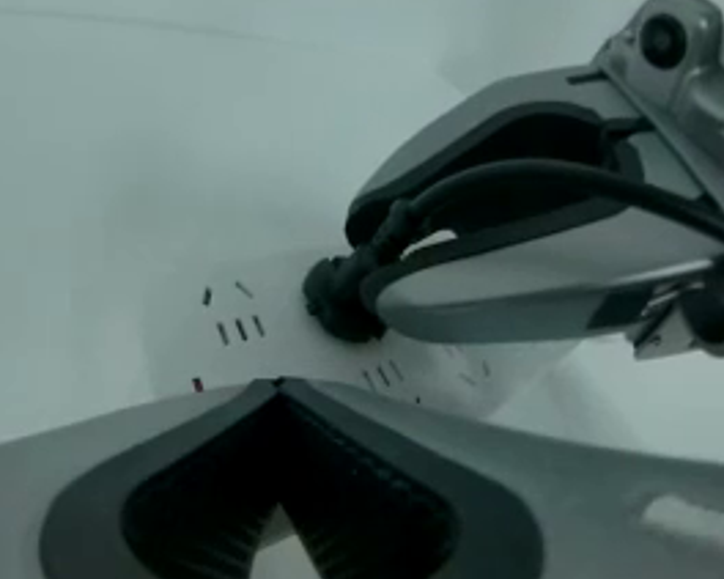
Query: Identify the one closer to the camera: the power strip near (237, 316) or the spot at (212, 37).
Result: The nearer one is the power strip near (237, 316).
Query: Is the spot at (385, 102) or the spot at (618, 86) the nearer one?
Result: That would be the spot at (618, 86).
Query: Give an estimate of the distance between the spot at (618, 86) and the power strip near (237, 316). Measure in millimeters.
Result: 156 millimeters or so.
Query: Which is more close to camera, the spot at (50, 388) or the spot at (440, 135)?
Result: The spot at (50, 388) is nearer the lens.
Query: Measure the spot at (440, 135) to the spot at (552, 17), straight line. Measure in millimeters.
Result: 749 millimeters or so.
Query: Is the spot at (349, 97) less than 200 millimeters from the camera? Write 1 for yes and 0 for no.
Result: 0
